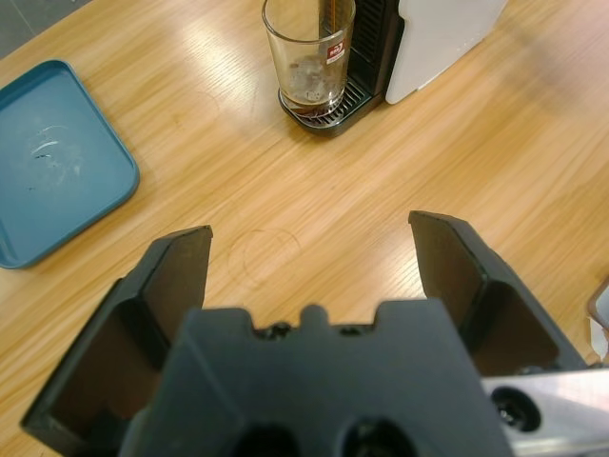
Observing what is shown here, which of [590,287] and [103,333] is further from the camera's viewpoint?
[590,287]

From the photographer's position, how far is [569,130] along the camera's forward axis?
308mm

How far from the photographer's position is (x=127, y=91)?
33.9 centimetres

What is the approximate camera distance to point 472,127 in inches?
12.28

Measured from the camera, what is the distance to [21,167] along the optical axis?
31.3 centimetres

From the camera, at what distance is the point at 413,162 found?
30.3 cm

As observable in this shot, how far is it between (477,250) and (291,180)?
0.239 m

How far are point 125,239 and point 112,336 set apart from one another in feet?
0.863

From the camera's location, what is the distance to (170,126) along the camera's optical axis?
32.4 centimetres

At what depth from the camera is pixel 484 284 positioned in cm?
7.6

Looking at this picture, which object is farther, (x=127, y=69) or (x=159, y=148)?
(x=127, y=69)

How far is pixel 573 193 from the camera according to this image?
287 mm

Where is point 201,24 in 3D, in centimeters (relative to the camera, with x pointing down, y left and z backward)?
(-29.2, 14.4, -36.6)

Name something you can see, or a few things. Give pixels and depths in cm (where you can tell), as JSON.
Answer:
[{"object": "coffee", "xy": [306, 95], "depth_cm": 26.3}, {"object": "clear glass tumbler", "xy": [310, 51]}]

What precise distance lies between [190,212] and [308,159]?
13.7cm

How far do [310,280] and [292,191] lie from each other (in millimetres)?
96

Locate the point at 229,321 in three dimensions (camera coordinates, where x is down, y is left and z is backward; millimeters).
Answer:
(15, 16, -57)

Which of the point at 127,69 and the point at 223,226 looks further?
the point at 127,69
